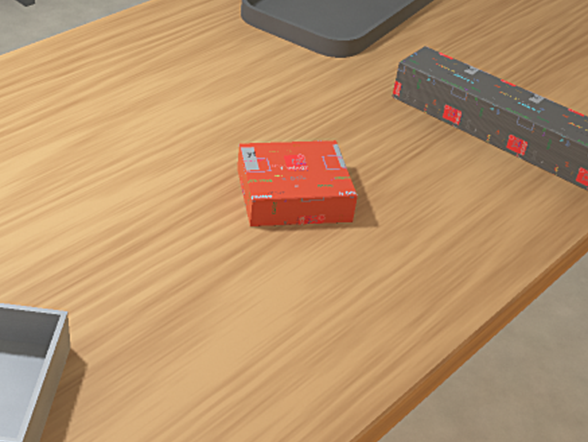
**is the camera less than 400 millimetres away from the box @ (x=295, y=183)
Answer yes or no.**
no

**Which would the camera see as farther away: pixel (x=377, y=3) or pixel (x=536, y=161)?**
pixel (x=377, y=3)

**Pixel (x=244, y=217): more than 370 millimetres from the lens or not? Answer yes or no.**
yes

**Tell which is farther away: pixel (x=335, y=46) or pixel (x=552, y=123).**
pixel (x=335, y=46)

